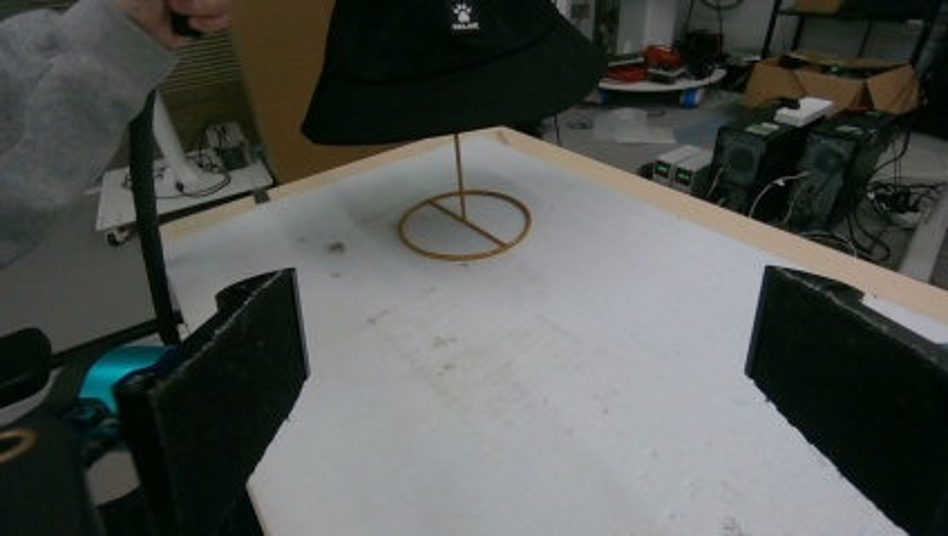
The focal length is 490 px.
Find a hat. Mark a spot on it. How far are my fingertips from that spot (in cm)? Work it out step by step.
Where the fingertips would meet: at (512, 295), depth ≈ 11.2 cm
Hat: at (443, 65), depth ≈ 41.3 cm
Ahead = object depth − fingertip depth = 41.3 − 11.2 = 30.1 cm
Right of the fingertips ≈ -3.4 cm
Down from the fingertips ≈ -17.8 cm
Total distance = √(ahead² + right² + down²) = √(30.1² + (-3.4)² + (-17.8)²) = 35.1 cm
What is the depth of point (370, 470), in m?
0.328
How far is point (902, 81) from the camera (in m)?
2.135
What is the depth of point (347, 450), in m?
0.341
